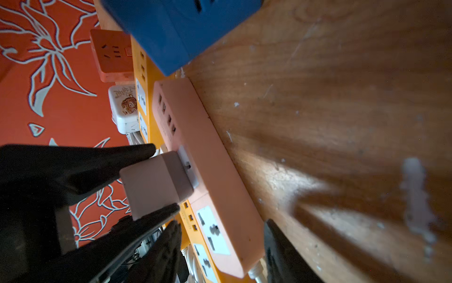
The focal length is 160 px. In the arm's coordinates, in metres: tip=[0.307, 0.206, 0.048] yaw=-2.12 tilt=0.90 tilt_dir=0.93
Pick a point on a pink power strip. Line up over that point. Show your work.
Pink power strip: pixel (225, 211)
Where the gripper would land: (260, 201)
Gap right in the picture ~ -0.011 m
Gap up in the picture ~ -0.002 m
Picture right, in the arm's axes = (cos(yaw), sin(yaw)) = (cos(-2.12), sin(-2.12)) = (-0.522, -0.853)
Picture up, in the arm's axes = (-sin(yaw), cos(yaw)) = (0.853, -0.522)
Move = gap right * picture right + gap up * picture up = -0.011 * (-0.522, -0.853) + (-0.002) * (0.853, -0.522) = (0.004, 0.010) m
Target = tip + move = (0.307, 0.206) + (0.004, 0.010) = (0.311, 0.216) m
Distance to move = sqrt(0.004**2 + 0.010**2) = 0.011 m
Already lined up (within 0.02 m)? 0.011 < 0.02, so yes
